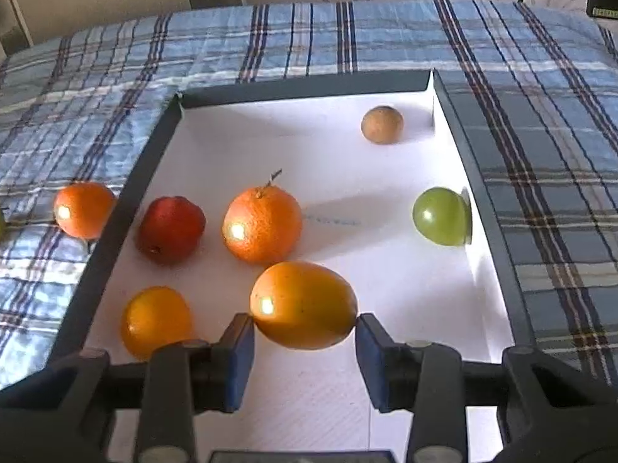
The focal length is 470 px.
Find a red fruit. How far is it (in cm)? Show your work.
Pixel: (170, 229)
Opposite edges: (154, 262), (186, 199)
Size in pixels = sqrt((186 - 154)^2 + (262 - 199)^2) = 71 px
Physical size: about 3.6 cm
Distance = focal length * physical size / size in pixels = 470 * 3.6 / 71 = 23.8 cm
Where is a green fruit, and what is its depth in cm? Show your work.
Pixel: (441, 217)
Opposite edges: (441, 187), (441, 245)
Size in pixels = 245 - 187 = 58 px
Physical size: about 2.8 cm
Distance = focal length * physical size / size in pixels = 470 * 2.8 / 58 = 22.7 cm
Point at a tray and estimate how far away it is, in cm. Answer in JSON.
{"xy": [484, 226], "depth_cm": 19.1}
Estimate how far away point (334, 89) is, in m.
0.295
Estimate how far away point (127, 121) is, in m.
0.366
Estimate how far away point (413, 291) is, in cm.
20.7
